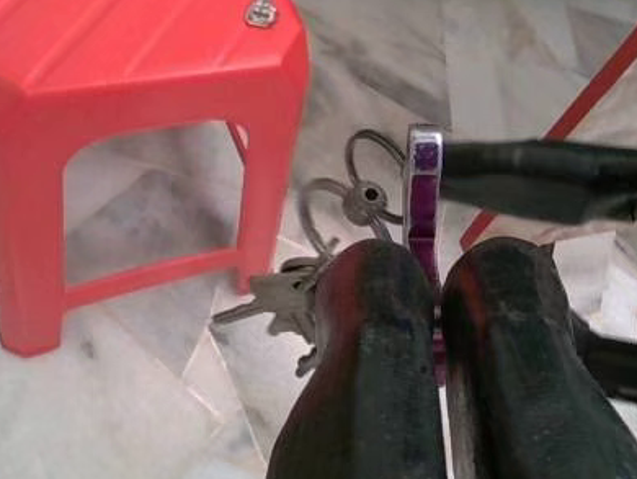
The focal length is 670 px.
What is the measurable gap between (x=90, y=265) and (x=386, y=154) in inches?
19.08

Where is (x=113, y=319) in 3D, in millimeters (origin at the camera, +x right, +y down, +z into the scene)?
(-257, 102, 869)

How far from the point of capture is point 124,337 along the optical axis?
863 mm

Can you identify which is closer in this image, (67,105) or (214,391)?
(67,105)

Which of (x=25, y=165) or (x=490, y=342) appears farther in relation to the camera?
(x=25, y=165)

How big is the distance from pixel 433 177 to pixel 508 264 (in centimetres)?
3.0

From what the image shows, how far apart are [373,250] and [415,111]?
3.579 ft

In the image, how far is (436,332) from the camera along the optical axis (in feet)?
0.31

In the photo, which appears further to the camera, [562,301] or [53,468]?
[53,468]

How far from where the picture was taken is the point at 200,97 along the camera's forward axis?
537mm

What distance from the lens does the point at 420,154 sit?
0.11m

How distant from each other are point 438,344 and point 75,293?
714 millimetres

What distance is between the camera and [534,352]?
0.228 feet

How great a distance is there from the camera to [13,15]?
19.70 inches

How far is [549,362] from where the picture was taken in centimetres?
6.8

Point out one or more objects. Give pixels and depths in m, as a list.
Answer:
- purple carabiner (422, 195): 0.115 m

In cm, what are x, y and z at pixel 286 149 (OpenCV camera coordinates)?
(-2.9, -8.7, 65.3)

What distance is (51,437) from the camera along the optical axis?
79.1 cm
